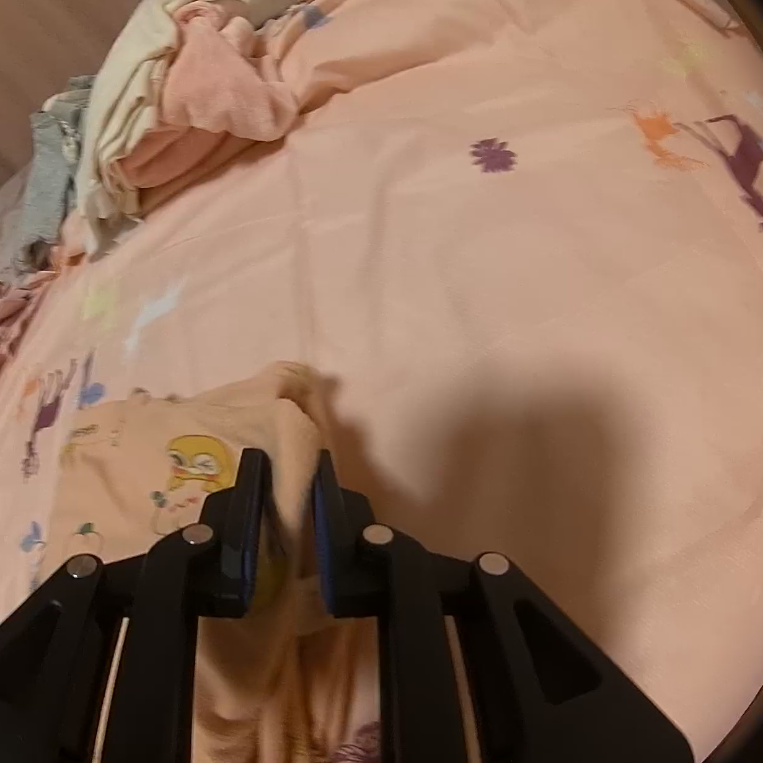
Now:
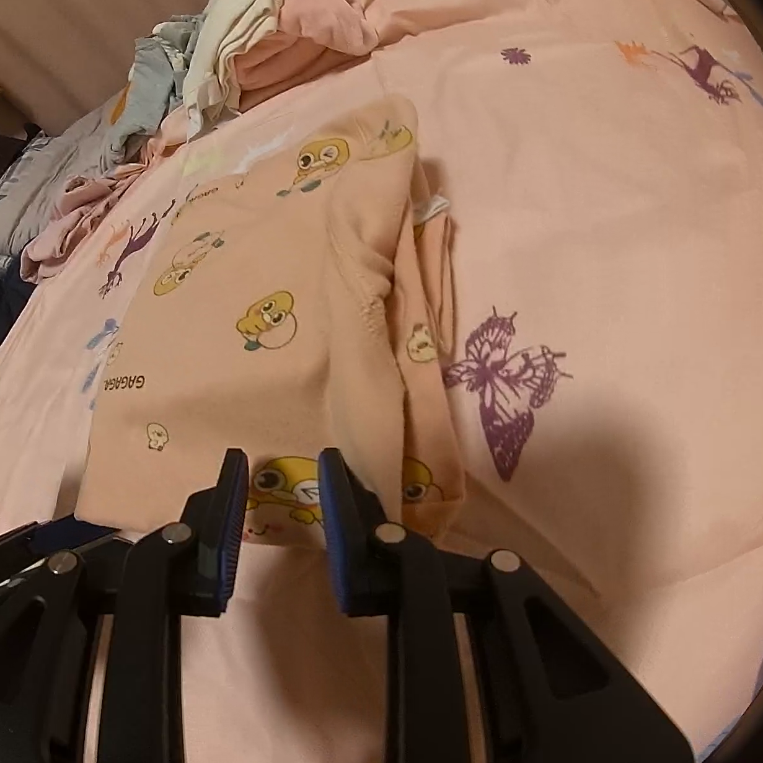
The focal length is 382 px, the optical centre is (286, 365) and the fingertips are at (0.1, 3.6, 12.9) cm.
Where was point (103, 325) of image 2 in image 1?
[30, 525]
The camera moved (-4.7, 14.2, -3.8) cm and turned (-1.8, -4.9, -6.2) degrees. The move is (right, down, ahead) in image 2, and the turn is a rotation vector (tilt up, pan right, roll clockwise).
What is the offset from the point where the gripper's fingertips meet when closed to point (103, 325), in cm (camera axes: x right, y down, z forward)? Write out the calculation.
Same point in image 1: (30, 525)
Lens distortion: too large to triangulate
Depth: about 31.2 cm
Right of the camera: about -16.4 cm
Down from the camera: about -3.6 cm
Offset = (right, down, depth) - fingertips = (-16.4, -3.6, 31.2) - (0.1, 3.6, 12.9) = (-16.5, -7.2, 18.3) cm
Would the fingertips close on that exact spot? no
